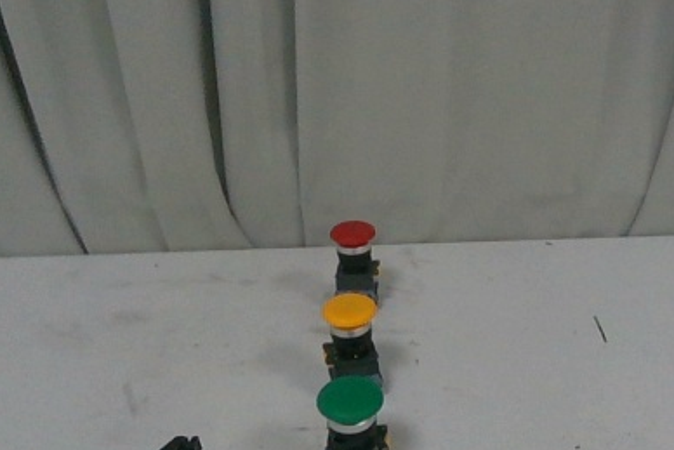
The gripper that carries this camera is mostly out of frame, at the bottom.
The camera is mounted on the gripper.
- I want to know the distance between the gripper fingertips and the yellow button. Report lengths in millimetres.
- 380 mm
